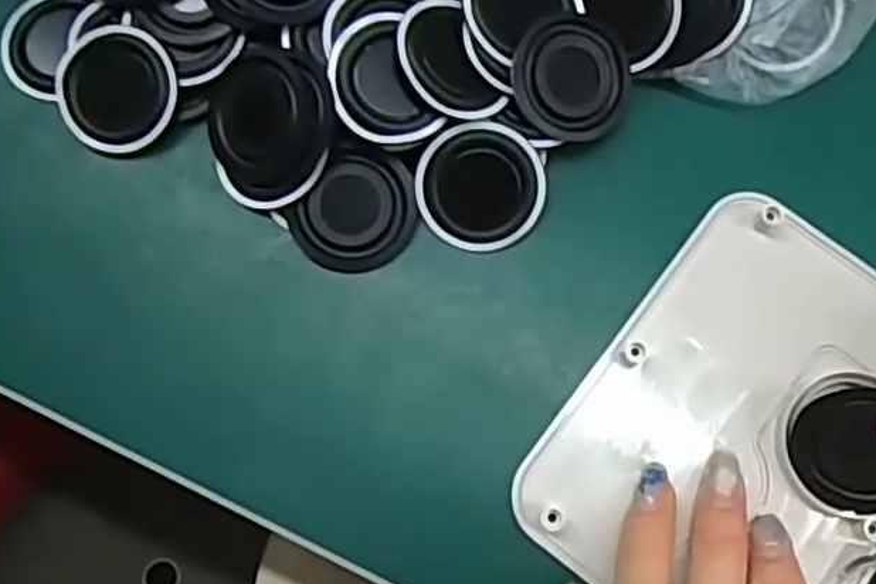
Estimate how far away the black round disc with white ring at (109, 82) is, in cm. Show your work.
Edges: (116, 24), (116, 156)
True size: about 4.1 cm
Size in pixels = 156 - 24 = 132 px
Focal length: about 860 px
Depth = focal length * true size / size in pixels = 860 * 4.1 / 132 = 26.7 cm
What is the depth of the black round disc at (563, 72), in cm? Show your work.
Edges: (573, 15), (573, 144)
True size: about 3.9 cm
Size in pixels = 144 - 15 = 129 px
Depth = focal length * true size / size in pixels = 860 * 3.9 / 129 = 26.0 cm
